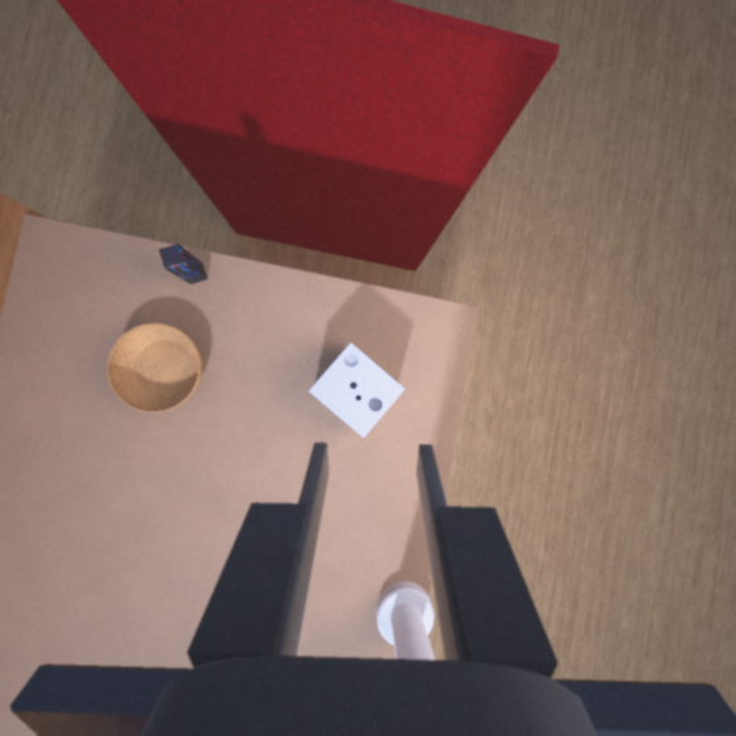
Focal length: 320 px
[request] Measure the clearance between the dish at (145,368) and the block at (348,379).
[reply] 167 millimeters.
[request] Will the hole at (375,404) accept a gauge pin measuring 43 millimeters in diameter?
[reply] No.
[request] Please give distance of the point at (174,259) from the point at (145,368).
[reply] 181 millimeters.
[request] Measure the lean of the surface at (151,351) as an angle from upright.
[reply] 89°.
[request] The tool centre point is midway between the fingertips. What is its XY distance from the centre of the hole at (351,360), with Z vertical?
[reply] 53 millimeters.
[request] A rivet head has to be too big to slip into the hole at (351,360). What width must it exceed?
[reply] 21 millimeters.
